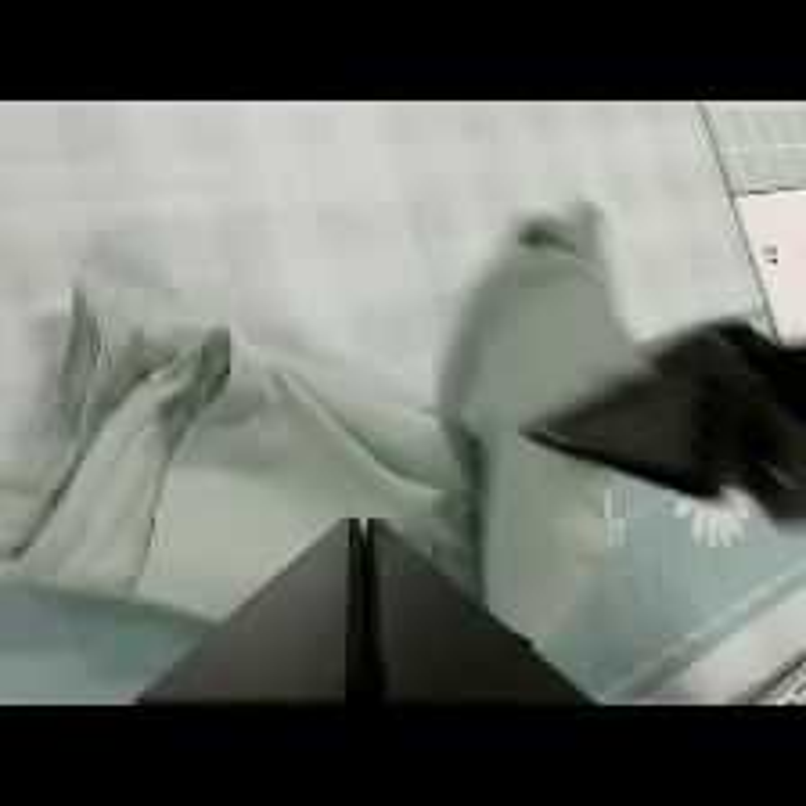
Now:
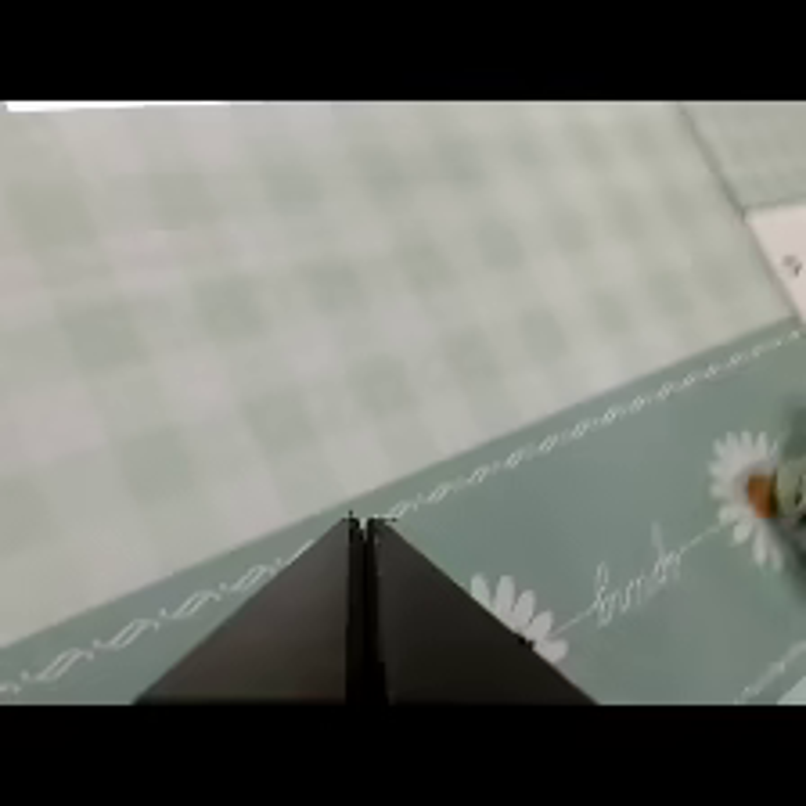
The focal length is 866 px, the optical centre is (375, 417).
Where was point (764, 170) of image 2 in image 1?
[758, 159]
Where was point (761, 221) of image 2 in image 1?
[748, 208]
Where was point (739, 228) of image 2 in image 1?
[728, 213]
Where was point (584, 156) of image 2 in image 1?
[593, 126]
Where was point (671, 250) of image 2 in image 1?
[662, 225]
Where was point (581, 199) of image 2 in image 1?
[585, 167]
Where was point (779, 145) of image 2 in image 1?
[775, 136]
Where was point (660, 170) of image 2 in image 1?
[662, 148]
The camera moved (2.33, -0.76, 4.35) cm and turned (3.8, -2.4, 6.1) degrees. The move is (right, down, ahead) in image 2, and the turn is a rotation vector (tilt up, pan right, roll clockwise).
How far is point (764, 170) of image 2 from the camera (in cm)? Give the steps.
In image 1: (758, 159)
Lens distortion: small
Without the rotation = (758, 159) rotated by (-3.8, 2.4, -6.1) degrees = (768, 175)
Parallax in y = 175 - 170 = 5 px, too small to triangulate
Depth by eye ~ 86.5 cm
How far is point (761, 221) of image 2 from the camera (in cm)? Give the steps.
In image 1: (748, 208)
Lens distortion: small
Without the rotation = (748, 208) rotated by (-3.8, 2.4, -6.1) degrees = (764, 224)
Parallax in x = 764 - 761 = 3 px, too small to triangulate
Depth by eye ~ 83.1 cm
